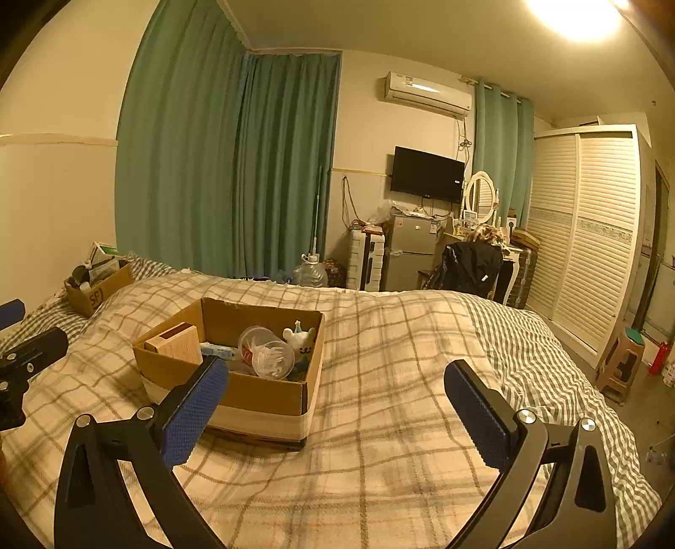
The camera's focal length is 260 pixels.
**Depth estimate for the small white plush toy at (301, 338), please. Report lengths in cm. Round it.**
38 cm

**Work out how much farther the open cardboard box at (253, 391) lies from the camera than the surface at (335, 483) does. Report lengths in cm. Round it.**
6 cm

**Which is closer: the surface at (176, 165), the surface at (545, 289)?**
the surface at (176, 165)

